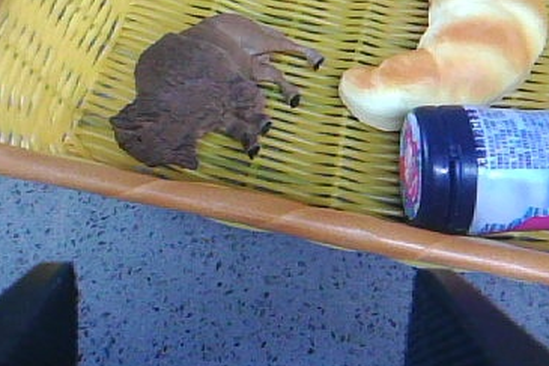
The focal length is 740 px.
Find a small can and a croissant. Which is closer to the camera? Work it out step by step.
Small can: at (530, 169), depth ≈ 25.5 cm
Croissant: at (453, 29), depth ≈ 30.2 cm
Depths: 25.5 < 30.2
Closer to the camera: small can
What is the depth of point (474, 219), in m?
0.258
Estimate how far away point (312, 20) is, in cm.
34.4
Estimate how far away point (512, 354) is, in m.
0.087
